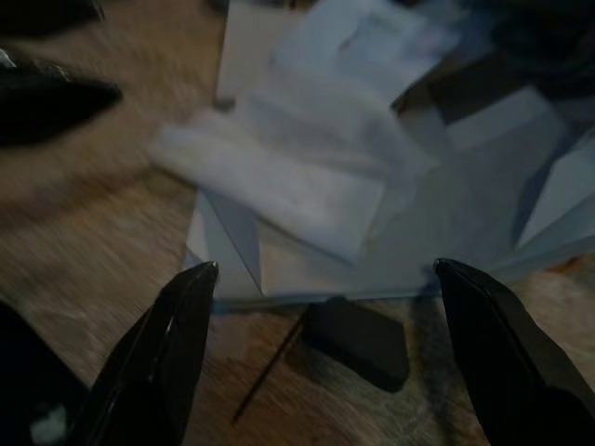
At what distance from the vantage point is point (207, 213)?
0.13 meters

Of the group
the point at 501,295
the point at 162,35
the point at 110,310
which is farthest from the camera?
the point at 162,35

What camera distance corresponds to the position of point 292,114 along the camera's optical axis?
15.3 centimetres

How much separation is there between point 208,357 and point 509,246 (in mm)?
103

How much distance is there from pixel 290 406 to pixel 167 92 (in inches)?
6.29

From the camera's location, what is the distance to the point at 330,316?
11.4 centimetres

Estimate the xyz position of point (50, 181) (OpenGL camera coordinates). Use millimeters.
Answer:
(-98, 15, -149)

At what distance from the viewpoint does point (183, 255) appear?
0.415 ft

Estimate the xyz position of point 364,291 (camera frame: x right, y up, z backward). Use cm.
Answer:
(2.1, -2.2, -11.6)

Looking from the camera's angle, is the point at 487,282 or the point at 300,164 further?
the point at 300,164

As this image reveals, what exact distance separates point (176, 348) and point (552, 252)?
114mm

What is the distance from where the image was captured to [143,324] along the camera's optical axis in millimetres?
77

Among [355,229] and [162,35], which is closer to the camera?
[355,229]

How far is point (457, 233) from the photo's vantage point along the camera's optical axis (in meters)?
0.13

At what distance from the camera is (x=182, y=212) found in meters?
0.14

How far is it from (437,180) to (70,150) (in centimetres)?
15.1

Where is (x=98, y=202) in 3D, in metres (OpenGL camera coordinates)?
(-0.076, 0.007, -0.144)

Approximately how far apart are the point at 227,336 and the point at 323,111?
0.09 meters

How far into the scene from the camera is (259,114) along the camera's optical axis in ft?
0.51

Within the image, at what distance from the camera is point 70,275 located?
125 mm

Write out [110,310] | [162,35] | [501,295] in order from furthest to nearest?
[162,35] > [110,310] > [501,295]

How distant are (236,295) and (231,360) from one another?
0.066 ft

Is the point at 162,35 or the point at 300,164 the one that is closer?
the point at 300,164
